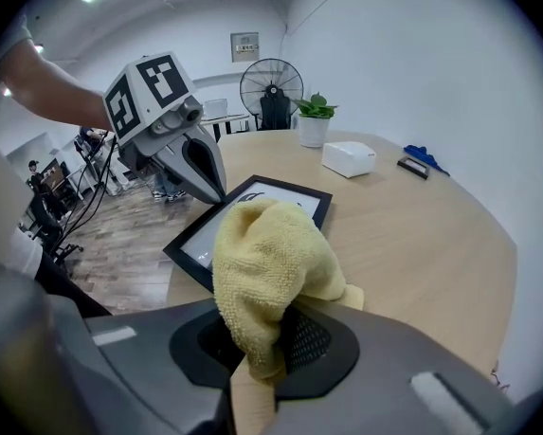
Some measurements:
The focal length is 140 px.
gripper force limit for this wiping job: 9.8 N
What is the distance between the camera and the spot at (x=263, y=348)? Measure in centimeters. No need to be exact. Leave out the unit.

6

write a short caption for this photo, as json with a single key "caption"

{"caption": "two grippers working over a framed item on a table, one holding a yellow cloth"}

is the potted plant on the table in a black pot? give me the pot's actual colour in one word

white

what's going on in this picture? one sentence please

a gripper holds a yellow cloth over a black-framed item on a wooden table, while another gripper with black and white markers reaches in from the left.

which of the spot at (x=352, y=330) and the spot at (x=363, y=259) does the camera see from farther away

spot at (x=363, y=259)

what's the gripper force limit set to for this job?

the gripper force limit is 9.8 N.

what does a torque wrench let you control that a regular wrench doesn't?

how tightly a bolt is turned

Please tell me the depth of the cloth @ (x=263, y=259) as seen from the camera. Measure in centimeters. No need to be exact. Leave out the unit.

7

